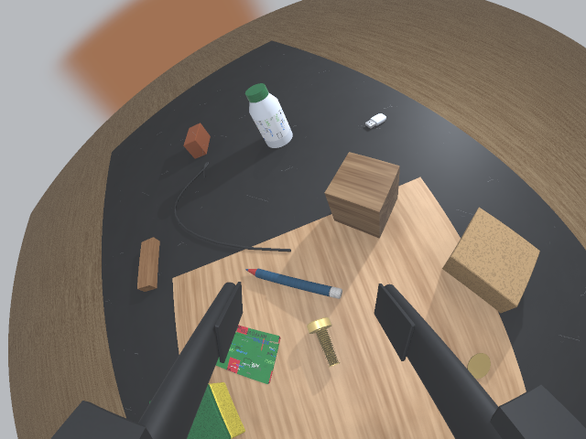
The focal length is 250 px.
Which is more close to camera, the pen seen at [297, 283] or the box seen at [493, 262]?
box
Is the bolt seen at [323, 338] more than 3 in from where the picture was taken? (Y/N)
Y
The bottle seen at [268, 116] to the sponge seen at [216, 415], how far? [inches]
14.2
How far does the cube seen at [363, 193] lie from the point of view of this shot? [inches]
8.7
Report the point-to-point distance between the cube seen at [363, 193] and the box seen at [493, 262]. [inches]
5.4
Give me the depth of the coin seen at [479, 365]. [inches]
6.1
